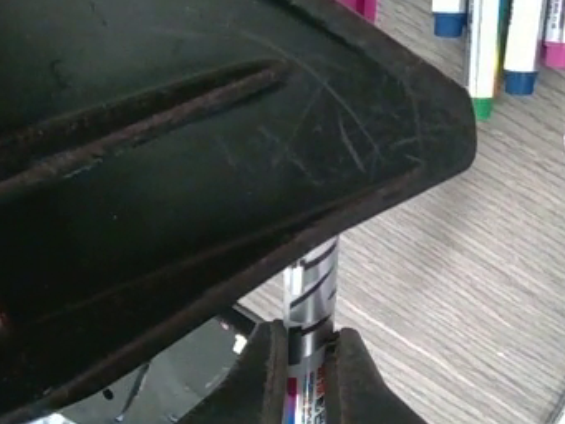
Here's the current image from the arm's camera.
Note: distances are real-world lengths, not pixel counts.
The straight-line distance between the spot at 554,292 and the spot at 386,289 is 6 centimeters.
The distance from the camera to the spot at 183,373 is 32 centimeters.
The spot at 564,100 and the spot at 183,373 are 20 centimeters apart.
Along the camera's viewing axis, the spot at 564,100 is 22 centimeters out.
In camera coordinates, the spot at 194,320 has a depth of 9 centimeters.
The camera sees the spot at 554,292 at a depth of 24 centimeters.
Seen from the camera, the spot at 386,289 lies at a depth of 27 centimeters.
